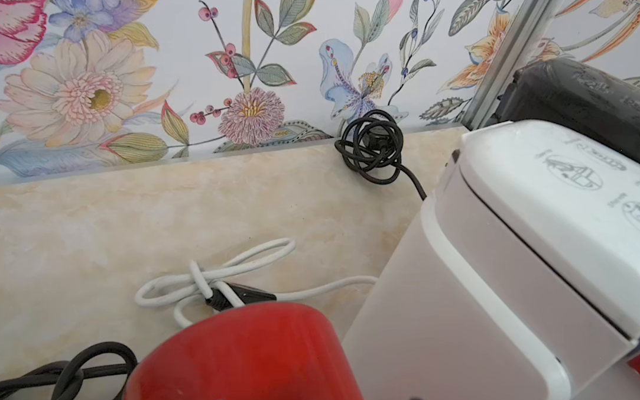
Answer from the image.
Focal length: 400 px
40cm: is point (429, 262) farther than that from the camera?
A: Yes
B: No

B

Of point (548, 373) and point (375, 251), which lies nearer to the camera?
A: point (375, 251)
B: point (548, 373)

B

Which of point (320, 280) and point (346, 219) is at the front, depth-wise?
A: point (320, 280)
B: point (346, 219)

A

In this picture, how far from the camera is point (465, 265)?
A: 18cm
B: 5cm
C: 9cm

A

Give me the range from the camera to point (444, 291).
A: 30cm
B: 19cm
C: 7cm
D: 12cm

B

